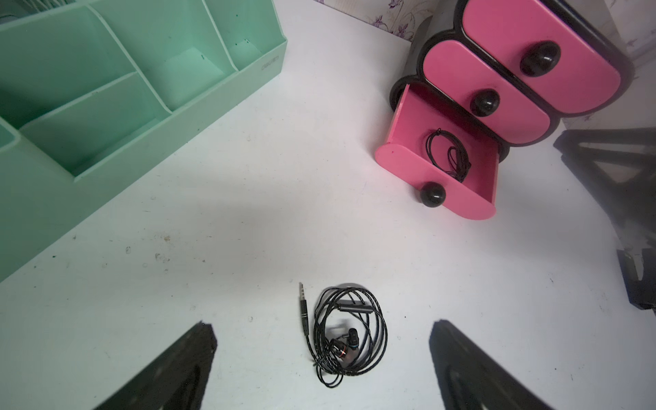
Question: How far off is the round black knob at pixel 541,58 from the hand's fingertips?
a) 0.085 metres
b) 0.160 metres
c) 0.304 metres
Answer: c

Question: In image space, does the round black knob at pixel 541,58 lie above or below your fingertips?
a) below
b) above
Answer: b

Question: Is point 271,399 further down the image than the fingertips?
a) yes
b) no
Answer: a

